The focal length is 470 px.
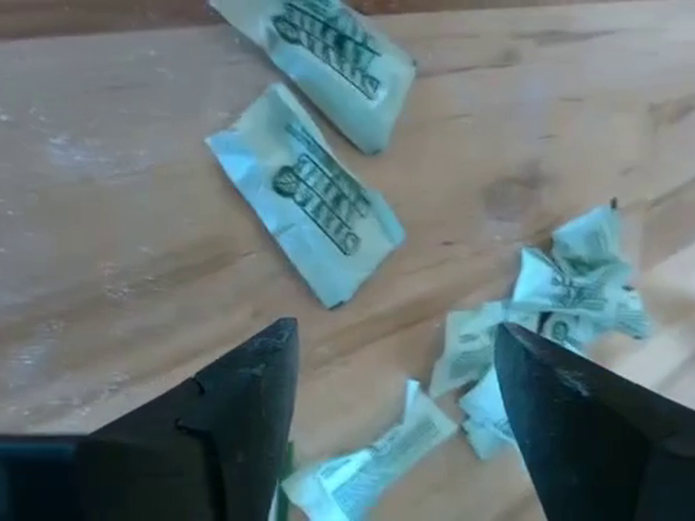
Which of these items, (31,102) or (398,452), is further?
(398,452)

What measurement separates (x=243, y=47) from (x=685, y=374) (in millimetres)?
354

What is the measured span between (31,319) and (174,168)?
45 millimetres

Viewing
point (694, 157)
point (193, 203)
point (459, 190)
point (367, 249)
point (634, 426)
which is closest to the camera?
point (634, 426)

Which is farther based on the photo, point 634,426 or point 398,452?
point 398,452

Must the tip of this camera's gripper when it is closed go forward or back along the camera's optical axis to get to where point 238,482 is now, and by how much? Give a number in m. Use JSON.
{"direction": "back", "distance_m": 0.040}

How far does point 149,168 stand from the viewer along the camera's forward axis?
0.109 meters

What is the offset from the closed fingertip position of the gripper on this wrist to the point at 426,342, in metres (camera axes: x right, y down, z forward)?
(0.016, 0.010, 0.061)

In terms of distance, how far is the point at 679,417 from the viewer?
0.063 meters

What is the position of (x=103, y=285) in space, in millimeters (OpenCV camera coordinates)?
(-56, 6, 109)

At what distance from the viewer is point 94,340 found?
0.111 meters

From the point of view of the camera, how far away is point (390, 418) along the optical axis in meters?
0.169

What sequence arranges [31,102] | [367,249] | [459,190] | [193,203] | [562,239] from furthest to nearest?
1. [562,239]
2. [459,190]
3. [367,249]
4. [193,203]
5. [31,102]

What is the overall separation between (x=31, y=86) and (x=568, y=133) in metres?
0.179

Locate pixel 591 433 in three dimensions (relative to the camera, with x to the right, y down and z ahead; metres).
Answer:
(0.037, 0.026, 0.069)

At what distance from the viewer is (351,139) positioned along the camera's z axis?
0.436 ft

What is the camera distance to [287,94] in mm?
116

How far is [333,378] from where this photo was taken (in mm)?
151

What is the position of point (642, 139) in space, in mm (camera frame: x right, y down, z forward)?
(140, -57, 218)

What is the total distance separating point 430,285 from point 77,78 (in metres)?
0.118

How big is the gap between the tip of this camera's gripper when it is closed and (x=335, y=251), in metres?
0.038

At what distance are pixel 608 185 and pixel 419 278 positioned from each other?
11.5 cm

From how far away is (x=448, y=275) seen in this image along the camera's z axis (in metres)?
0.168

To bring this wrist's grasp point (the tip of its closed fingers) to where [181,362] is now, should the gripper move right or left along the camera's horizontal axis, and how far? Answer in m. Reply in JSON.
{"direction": "left", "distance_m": 0.057}

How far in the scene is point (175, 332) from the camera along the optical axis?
12.1 cm

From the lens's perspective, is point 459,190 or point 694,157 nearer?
point 459,190

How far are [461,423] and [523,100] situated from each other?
0.129 m
